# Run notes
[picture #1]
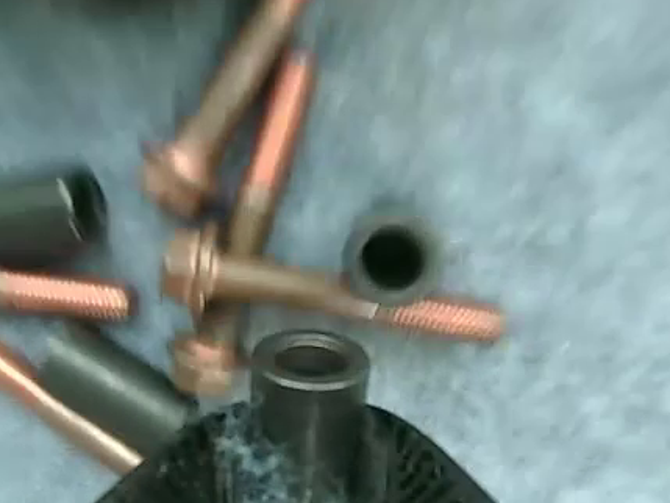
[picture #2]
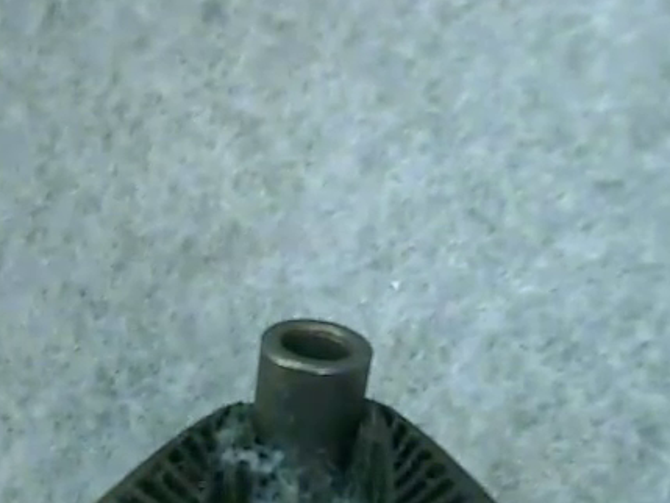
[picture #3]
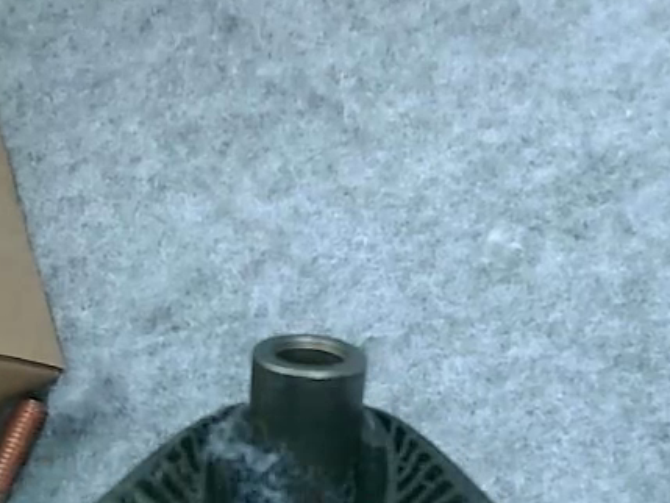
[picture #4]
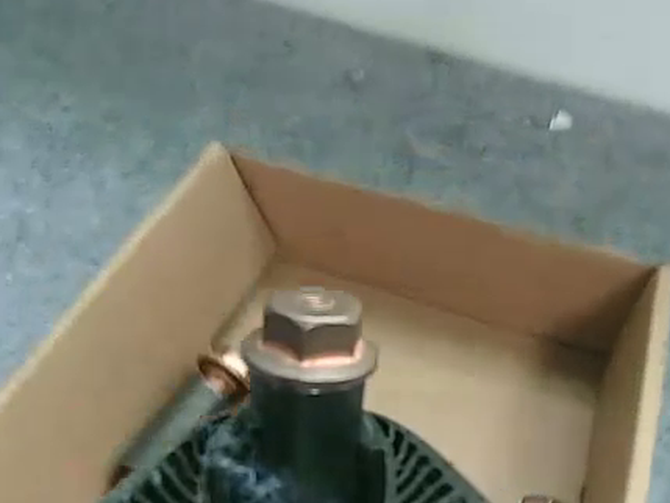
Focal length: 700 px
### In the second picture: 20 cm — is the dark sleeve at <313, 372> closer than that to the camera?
yep

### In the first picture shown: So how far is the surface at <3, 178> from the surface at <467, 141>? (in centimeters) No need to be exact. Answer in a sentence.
Going straight from the surface at <3, 178> to the surface at <467, 141> covers 10 cm.

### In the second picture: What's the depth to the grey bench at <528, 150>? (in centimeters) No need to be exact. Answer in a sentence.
Relative to the camera, the grey bench at <528, 150> sits at a depth of 15 cm.

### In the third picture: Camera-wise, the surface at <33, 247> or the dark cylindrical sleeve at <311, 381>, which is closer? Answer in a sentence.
Weighing the surface at <33, 247> against the dark cylindrical sleeve at <311, 381> for camera distance, the nearer is the dark cylindrical sleeve at <311, 381>.

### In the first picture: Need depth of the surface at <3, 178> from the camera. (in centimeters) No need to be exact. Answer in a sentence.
By my estimate, the surface at <3, 178> is 15 cm from the camera.

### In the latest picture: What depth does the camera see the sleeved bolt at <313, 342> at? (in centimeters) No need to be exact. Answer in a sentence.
The camera sees the sleeved bolt at <313, 342> at a depth of 10 cm.

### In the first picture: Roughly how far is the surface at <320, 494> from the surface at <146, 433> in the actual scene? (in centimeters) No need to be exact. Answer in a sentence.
The actual distance between the surface at <320, 494> and the surface at <146, 433> is close to 7 cm.

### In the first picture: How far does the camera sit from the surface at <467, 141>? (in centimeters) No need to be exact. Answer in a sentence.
The photo places the surface at <467, 141> at a depth of 15 cm.

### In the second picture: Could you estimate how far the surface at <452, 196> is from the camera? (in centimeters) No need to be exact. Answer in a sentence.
The surface at <452, 196> is at a depth of 15 cm.

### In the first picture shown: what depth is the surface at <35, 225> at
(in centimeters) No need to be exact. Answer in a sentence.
The distance between the lens and the surface at <35, 225> is 15 cm.

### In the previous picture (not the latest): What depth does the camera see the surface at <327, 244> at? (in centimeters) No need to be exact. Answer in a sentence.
The surface at <327, 244> has a depth from the camera of 20 cm.

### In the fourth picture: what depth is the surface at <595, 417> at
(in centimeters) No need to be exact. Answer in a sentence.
The distance between the lens and the surface at <595, 417> is 22 cm.

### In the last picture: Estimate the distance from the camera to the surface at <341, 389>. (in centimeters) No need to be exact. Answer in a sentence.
Looking through the camera, the surface at <341, 389> is about 10 cm away.

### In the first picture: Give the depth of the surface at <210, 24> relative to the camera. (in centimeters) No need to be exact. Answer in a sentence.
The estimated depth of the surface at <210, 24> from the camera is 16 cm.

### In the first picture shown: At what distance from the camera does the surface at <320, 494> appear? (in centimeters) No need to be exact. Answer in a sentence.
By my estimate, the surface at <320, 494> is 11 cm from the camera.

